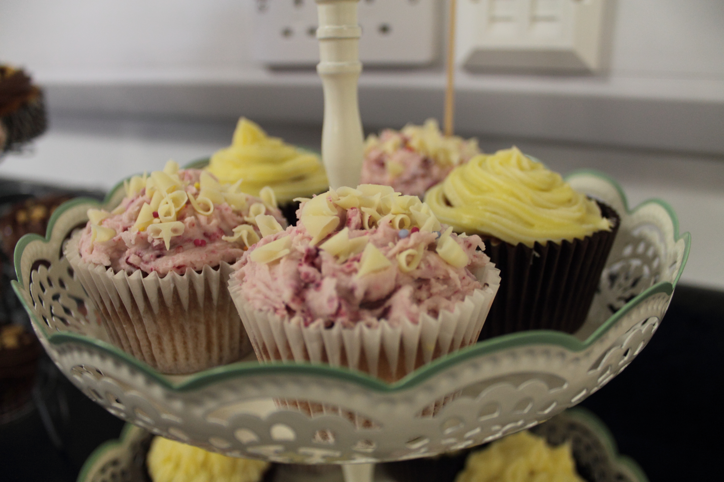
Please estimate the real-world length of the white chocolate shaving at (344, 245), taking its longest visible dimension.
approx. 0.014 meters

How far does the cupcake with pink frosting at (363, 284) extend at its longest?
approx. 0.077 meters

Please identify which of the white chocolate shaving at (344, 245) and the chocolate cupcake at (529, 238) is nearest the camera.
the white chocolate shaving

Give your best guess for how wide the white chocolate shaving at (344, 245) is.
approx. 0.009 meters

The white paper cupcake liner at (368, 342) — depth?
approx. 0.195 meters

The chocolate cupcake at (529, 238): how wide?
approx. 0.072 meters

